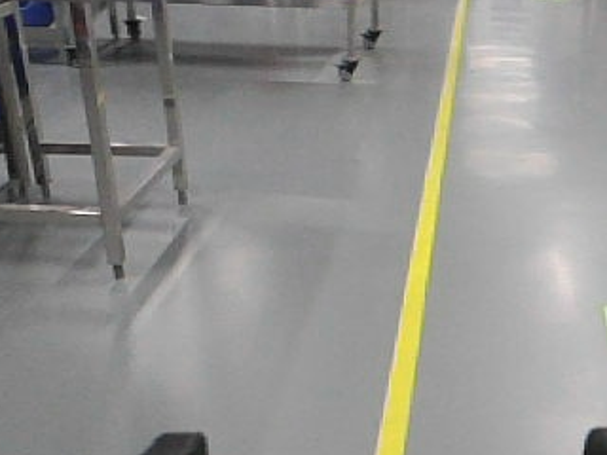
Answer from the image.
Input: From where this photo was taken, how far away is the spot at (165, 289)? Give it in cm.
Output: 241.7 cm
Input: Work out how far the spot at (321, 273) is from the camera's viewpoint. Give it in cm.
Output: 245.1 cm
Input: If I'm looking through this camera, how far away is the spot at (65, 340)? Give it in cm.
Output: 217.4 cm
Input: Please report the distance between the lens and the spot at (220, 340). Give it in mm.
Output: 2161 mm
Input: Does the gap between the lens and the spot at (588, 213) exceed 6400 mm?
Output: no
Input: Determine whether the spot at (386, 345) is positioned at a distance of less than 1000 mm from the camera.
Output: no
